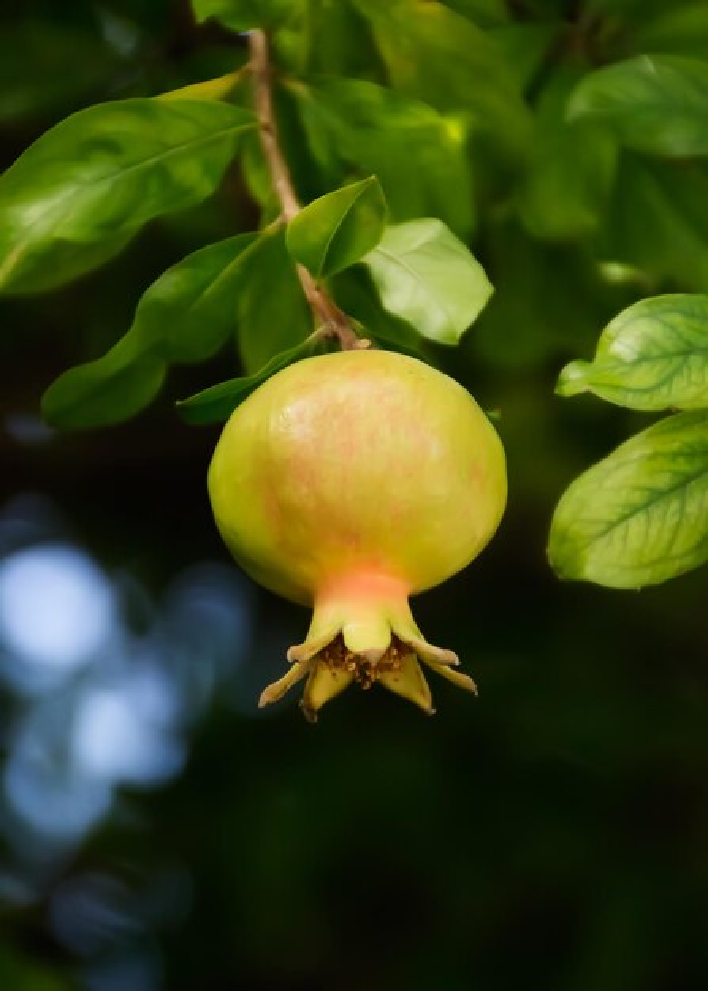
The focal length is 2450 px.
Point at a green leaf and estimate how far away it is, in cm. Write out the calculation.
Location: (156, 339)
Edges: (59, 426), (255, 239)
Size in the image = √((255 - 59)² + (426 - 239)²) = 271 px
True size ≈ 5.9 cm
Distance = focal length × true size / size in the image = 2450 × 5.9 / 271 = 53.3 cm
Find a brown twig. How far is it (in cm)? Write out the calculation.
Location: (287, 195)
Edges: (249, 34), (344, 350)
Size in the image = √((344 - 249)² + (350 - 34)²) = 330 px
True size ≈ 7.2 cm
Distance = focal length × true size / size in the image = 2450 × 7.2 / 330 = 53.5 cm
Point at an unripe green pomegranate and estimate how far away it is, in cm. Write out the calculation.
Location: (358, 512)
Edges: (358, 353), (361, 686)
Size in the image = √((361 - 358)² + (686 - 353)²) = 333 px
True size ≈ 6.3 cm
Distance = focal length × true size / size in the image = 2450 × 6.3 / 333 = 46.4 cm
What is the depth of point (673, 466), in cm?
49.1
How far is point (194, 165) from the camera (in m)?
0.54
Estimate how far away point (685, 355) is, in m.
0.48
